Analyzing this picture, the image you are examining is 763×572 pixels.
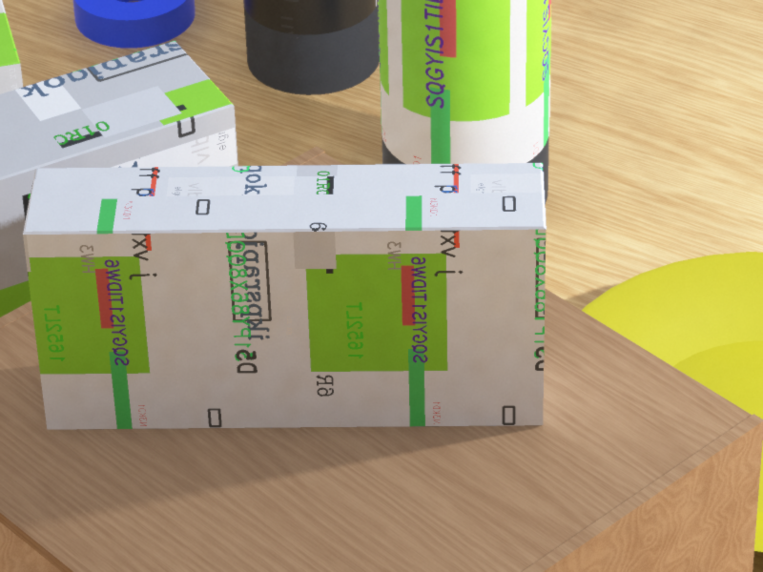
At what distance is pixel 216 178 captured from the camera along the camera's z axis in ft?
3.401

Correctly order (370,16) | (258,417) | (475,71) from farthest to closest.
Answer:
1. (370,16)
2. (475,71)
3. (258,417)

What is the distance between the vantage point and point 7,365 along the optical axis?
110.1 cm

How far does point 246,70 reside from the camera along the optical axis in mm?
1626

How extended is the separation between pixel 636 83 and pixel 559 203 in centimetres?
12.3

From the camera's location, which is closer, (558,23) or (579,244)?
(579,244)

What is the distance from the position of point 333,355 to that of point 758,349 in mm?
418

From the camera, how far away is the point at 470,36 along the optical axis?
4.647 ft

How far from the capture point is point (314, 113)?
1.589 meters

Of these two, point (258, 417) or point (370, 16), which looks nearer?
point (258, 417)

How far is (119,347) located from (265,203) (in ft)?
0.255

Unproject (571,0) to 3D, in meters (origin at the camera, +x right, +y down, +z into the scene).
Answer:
(0.111, -0.167, 1.676)

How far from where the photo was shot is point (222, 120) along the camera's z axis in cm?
125.1

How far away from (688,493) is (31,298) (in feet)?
0.818

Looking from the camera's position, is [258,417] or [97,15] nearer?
[258,417]

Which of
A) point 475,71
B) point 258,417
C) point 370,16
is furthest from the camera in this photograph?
point 370,16

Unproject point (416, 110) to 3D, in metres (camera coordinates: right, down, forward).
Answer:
(0.018, -0.089, 1.453)

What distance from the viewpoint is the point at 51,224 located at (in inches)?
40.03

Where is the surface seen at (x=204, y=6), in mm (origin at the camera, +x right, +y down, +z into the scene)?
(-104, -164, 1680)

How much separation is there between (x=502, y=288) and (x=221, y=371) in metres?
0.109

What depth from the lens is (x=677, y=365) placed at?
1.402 m

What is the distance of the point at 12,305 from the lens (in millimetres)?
1250

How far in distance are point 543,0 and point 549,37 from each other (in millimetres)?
32
